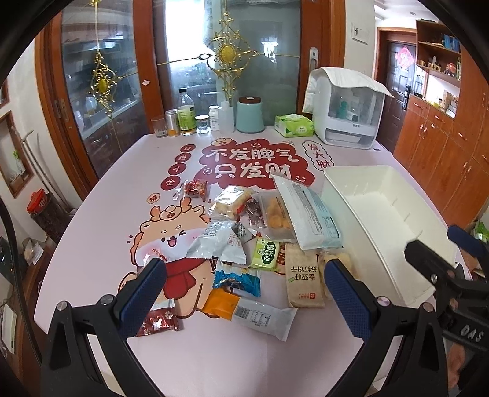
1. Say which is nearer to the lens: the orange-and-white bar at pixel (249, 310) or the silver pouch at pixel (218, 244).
That would be the orange-and-white bar.
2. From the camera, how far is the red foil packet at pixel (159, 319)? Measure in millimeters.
Around 225 millimeters.
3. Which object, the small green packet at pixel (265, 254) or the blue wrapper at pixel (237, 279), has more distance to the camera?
The small green packet is further away.
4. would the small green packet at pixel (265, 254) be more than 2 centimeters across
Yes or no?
yes
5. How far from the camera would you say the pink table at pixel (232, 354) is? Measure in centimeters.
Somewhere near 20.1 centimeters.
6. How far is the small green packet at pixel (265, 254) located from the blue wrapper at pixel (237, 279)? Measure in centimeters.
Close to 7.0 centimeters.
